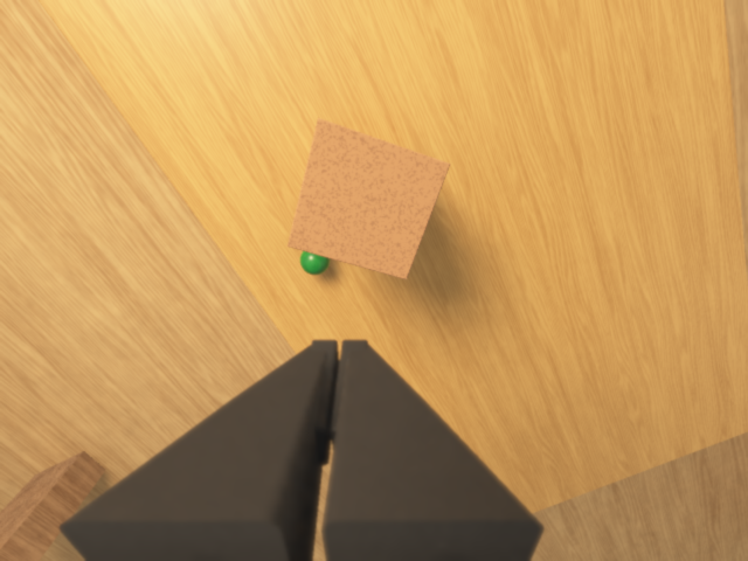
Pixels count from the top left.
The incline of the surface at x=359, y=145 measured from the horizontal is 0°.
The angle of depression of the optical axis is 67°.
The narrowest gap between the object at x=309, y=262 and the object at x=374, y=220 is 2.4in.
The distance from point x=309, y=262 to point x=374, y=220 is 9.2in.
